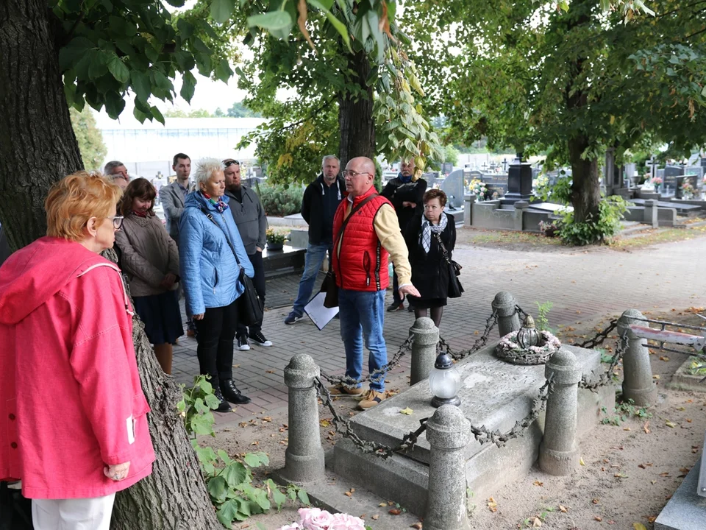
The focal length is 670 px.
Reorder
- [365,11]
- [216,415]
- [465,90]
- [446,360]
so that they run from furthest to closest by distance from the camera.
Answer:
[465,90]
[216,415]
[446,360]
[365,11]

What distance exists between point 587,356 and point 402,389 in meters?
1.68

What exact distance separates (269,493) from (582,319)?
6.08 metres

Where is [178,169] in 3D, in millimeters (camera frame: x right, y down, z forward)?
(-2024, -1103, 7800)

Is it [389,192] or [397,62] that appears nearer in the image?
[397,62]

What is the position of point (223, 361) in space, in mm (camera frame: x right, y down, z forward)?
(-1095, 820, 5710)

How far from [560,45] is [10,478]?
10024mm

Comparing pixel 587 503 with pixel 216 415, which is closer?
pixel 587 503

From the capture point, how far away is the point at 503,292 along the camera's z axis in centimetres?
669

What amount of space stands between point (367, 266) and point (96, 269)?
3112 mm

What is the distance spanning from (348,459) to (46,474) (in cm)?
239

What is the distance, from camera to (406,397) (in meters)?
4.92

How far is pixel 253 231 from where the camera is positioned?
7.67 meters

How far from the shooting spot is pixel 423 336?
5.72 m

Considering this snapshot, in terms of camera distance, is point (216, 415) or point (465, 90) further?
point (465, 90)

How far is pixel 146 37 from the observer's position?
4.27 m

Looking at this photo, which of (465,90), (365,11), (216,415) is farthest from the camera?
(465,90)

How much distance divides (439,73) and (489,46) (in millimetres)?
1568

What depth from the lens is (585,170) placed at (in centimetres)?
1684

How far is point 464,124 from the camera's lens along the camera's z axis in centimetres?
1596

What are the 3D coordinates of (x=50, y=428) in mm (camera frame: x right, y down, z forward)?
(-1144, 618, 2542)

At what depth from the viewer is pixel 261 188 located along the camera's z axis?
2444 centimetres

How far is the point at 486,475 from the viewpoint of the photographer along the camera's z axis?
4273mm
